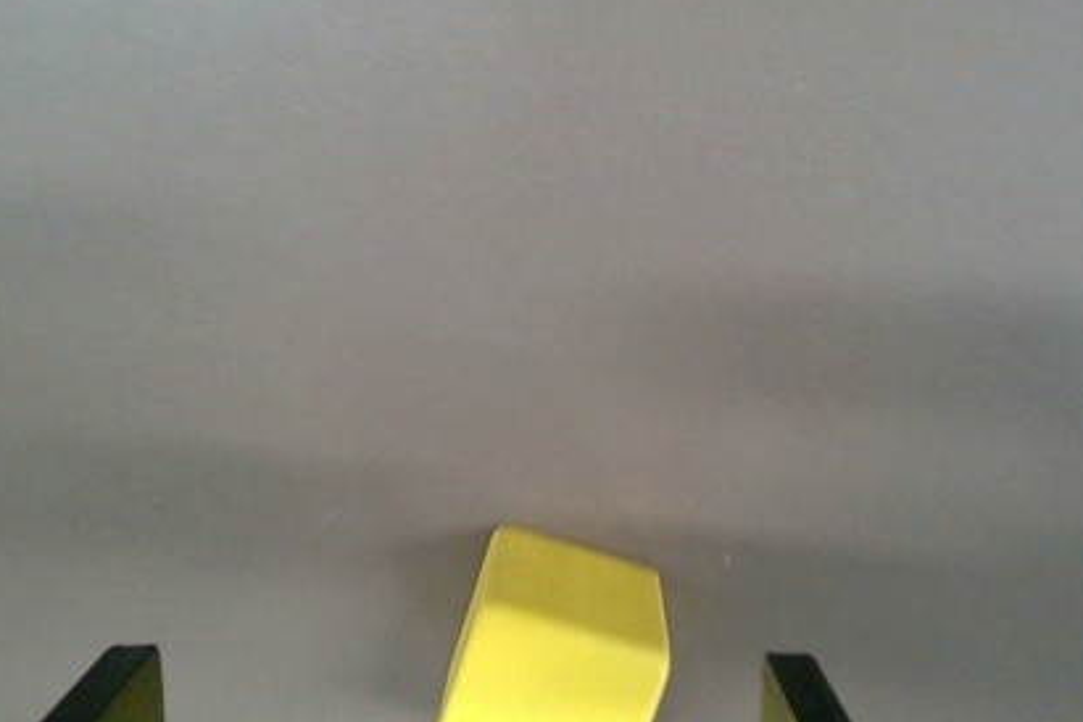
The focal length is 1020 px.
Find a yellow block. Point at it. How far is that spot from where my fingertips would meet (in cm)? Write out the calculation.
Where the fingertips would meet: at (472, 678), depth ≈ 16.4 cm
Yellow block: at (565, 660), depth ≈ 24.8 cm
Forward = object depth - fingertip depth = 24.8 - 16.4 = 8.4 cm
Right of the fingertips ≈ 1.7 cm
Down from the fingertips ≈ 2.6 cm
Distance = sqrt(forward^2 + right^2 + down^2) = sqrt(8.4^2 + 1.7^2 + 2.6^2) = 9.0 cm
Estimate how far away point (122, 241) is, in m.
0.283
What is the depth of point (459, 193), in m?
0.274
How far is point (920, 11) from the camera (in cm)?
25.6
